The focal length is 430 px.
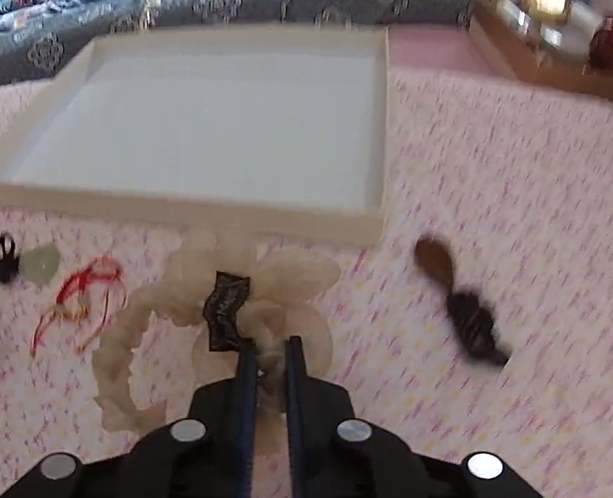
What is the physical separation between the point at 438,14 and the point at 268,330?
0.671 m

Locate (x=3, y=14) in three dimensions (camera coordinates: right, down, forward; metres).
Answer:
(-1.254, -0.992, 1.241)

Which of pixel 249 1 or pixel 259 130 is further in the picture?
pixel 249 1

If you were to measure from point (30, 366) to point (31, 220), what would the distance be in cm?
13.0

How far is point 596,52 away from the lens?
408 millimetres

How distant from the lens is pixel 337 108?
342 millimetres

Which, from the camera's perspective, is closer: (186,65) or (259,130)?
(259,130)

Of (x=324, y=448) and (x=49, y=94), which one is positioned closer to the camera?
(x=324, y=448)

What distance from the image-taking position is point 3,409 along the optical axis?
19.8 cm

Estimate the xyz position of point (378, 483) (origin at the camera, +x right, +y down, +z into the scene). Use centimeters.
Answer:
(1.3, 4.1, 6.6)

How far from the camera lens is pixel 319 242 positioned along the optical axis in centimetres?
26.0

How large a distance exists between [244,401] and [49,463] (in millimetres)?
44

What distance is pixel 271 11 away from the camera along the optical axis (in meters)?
0.612

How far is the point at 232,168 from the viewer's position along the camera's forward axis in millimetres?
305

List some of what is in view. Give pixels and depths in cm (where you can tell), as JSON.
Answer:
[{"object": "brown wooden pendant", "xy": [434, 258], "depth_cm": 24.7}, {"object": "red string bracelet", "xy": [81, 299]}, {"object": "pale green stone", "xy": [43, 262], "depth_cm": 25.8}, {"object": "white tray", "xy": [367, 220], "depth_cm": 23.7}, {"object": "black knot", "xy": [7, 260], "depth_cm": 24.8}, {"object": "pink floral bedspread", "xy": [577, 268], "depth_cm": 24.4}]

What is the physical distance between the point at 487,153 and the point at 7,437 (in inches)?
15.33

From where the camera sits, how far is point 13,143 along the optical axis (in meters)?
0.313

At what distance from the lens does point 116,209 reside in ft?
0.878
